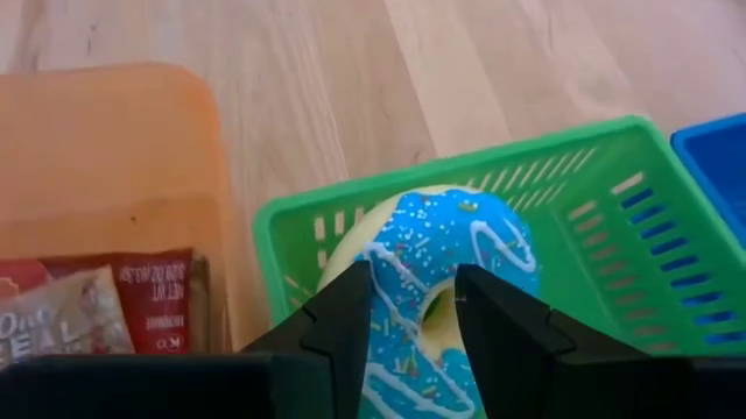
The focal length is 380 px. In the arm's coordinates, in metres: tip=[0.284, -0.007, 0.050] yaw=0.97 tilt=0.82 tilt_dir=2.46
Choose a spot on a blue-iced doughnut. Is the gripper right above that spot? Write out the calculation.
Blue-iced doughnut: pixel (437, 292)
Spot straight below the gripper: (411, 275)
Error right in the image ≈ 0.006 m
Error up in the image ≈ -0.005 m
Image right, in the arm's axes = (cos(yaw), sin(yaw)) = (cos(0.97), sin(0.97)) = (0.565, 0.825)
Image up, in the arm's axes = (-sin(yaw), cos(yaw)) = (-0.825, 0.565)
Move = error right × image right + error up × image up = 0.006 × (0.565, 0.825) + (-0.005) × (-0.825, 0.565) = (0.008, 0.002) m
New position = tip + move = (0.284, -0.007) + (0.008, 0.002) = (0.292, -0.005) m
Distance to move = √(0.008² + 0.002²) = 0.008 m
Lined up (within 0.02 m)? 0.008 < 0.02, so yes
